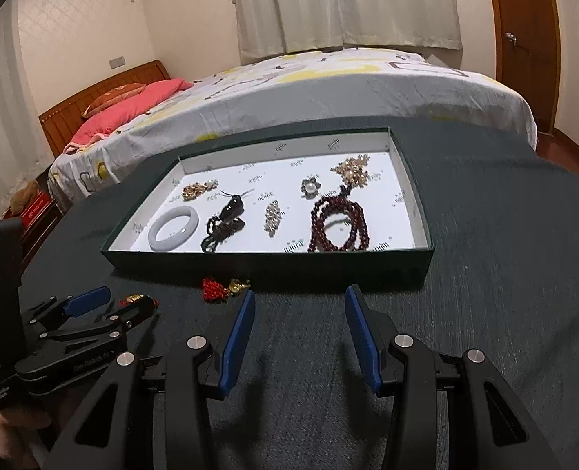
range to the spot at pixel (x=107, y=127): 91.6 centimeters
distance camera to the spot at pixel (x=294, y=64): 88.2 centimeters
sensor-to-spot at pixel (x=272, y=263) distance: 17.4 centimeters
